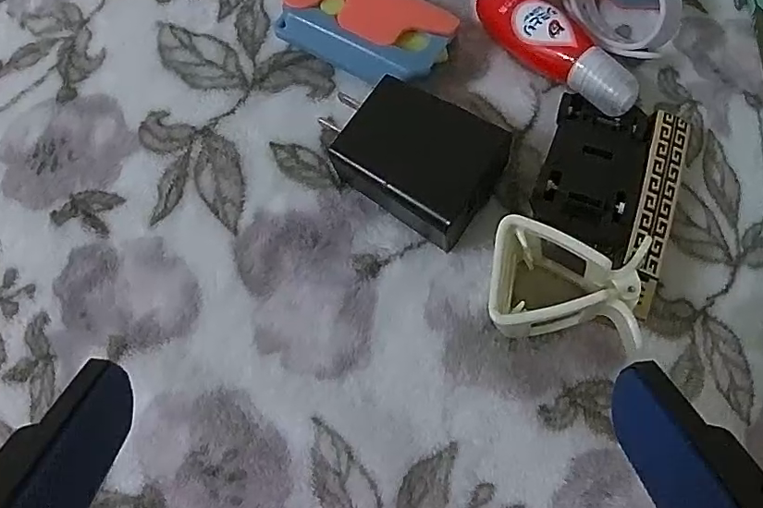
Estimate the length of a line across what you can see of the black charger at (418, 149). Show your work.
Actual size: about 4.1 cm
Endpoints: (379, 205), (452, 102)
Size in the image = sqrt((452 - 379)^2 + (205 - 102)^2) = 126 px
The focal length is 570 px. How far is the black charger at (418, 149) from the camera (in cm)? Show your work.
Distance from the camera = focal length * actual size / size in the image = 570 * 4.1 / 126 = 18.5 cm
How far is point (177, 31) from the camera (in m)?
0.233
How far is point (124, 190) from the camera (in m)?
0.210
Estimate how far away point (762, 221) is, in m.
0.185
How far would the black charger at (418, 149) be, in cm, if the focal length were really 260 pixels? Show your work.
Distance from the camera = focal length * actual size / size in the image = 260 * 4.1 / 126 = 8.5 cm
